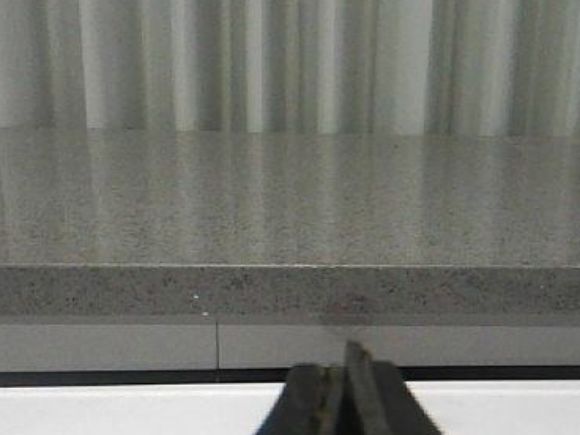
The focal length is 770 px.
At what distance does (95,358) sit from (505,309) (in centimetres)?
31.5

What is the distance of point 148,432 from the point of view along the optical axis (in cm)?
53.2

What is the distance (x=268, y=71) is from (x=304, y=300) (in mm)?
566

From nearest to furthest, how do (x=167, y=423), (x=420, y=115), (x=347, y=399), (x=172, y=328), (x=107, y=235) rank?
1. (x=347, y=399)
2. (x=167, y=423)
3. (x=172, y=328)
4. (x=107, y=235)
5. (x=420, y=115)

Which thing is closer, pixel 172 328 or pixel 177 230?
pixel 172 328

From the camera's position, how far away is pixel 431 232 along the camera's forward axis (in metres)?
0.647

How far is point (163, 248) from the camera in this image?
611 millimetres

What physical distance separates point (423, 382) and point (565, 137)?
2.063 feet

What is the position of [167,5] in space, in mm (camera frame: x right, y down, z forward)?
(-167, -292, 1090)

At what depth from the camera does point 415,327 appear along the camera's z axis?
590mm

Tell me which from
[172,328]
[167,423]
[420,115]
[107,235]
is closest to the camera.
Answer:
[167,423]

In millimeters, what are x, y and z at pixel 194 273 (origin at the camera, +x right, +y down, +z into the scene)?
(-70, 41, 572)

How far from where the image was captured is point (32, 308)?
58.3 centimetres

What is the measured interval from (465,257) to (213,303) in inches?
7.59

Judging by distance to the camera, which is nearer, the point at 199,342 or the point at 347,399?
the point at 347,399

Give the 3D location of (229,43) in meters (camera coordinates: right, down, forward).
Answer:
(-0.083, -0.241, 1.088)

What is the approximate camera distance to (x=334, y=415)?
0.105 m

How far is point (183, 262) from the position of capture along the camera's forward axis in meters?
0.577

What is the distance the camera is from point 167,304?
0.580 metres

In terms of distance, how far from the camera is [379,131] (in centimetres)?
111.2

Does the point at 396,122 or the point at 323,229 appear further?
the point at 396,122

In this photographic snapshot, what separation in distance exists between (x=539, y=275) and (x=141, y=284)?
294 mm

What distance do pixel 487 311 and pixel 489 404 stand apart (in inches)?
2.71
